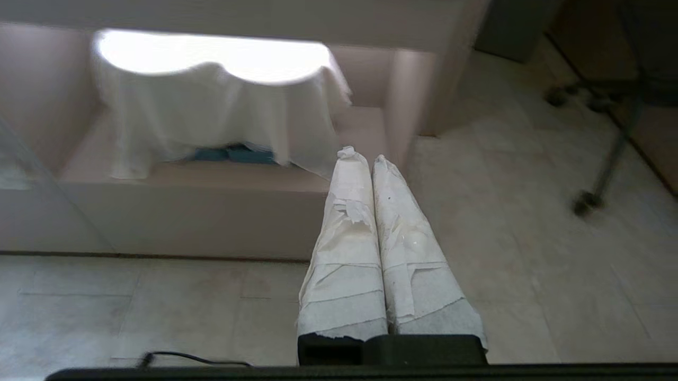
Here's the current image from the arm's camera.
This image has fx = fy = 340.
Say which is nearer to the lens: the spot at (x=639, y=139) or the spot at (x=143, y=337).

Looks like the spot at (x=143, y=337).

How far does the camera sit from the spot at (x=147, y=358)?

Somewhere near 95.8 cm.

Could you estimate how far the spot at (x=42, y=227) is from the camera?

It's about 97.6 cm away.

